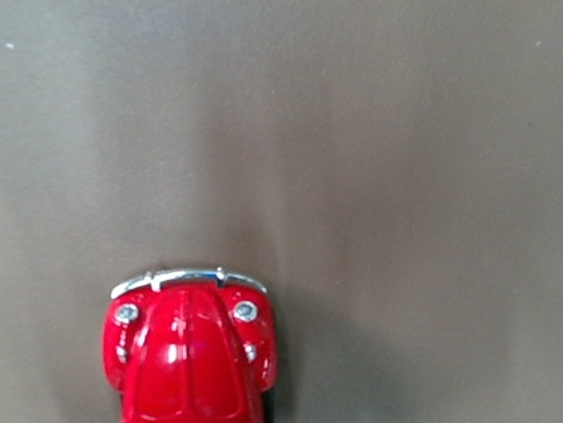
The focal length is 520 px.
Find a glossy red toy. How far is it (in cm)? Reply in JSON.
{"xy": [187, 332], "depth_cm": 12.5}
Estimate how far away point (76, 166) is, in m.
0.144
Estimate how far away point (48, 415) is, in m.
0.169
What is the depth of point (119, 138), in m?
0.142
